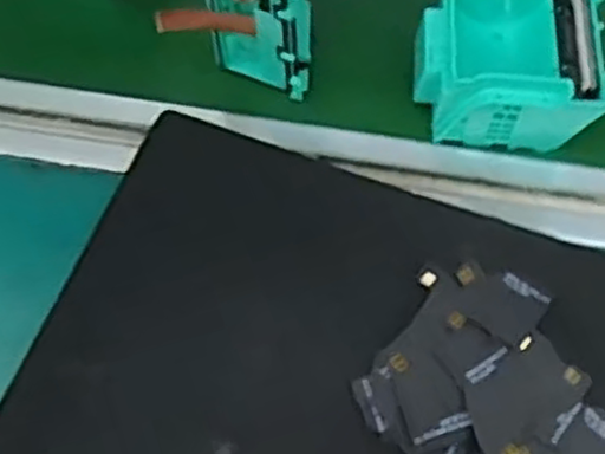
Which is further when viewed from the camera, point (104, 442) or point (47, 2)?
point (47, 2)

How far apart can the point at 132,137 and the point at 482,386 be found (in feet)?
0.57

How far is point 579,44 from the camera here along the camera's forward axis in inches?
14.12

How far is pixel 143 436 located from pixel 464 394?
110mm

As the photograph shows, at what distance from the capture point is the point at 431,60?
0.36m

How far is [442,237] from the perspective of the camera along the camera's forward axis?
1.096 ft

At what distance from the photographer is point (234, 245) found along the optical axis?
340mm

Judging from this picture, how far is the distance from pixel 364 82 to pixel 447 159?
0.06 metres

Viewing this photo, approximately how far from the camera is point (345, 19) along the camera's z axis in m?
0.41

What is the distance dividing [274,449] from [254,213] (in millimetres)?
93

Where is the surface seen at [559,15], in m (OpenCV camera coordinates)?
(0.115, -0.094, 0.370)

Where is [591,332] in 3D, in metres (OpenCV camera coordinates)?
(0.108, 0.040, 0.316)

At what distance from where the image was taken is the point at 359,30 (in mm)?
403

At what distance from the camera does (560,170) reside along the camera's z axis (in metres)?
0.36

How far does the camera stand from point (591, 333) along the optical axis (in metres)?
0.32

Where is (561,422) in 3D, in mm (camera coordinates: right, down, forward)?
(91, 69, 301)

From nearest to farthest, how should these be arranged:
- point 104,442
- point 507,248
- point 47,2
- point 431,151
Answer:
point 104,442
point 507,248
point 431,151
point 47,2

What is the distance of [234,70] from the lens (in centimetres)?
38.8

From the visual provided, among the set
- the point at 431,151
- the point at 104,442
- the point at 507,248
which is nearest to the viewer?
the point at 104,442

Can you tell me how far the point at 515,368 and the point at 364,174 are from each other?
99 mm

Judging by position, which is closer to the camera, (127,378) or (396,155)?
(127,378)

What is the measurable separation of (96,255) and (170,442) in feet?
0.25

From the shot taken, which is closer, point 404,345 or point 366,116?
point 404,345
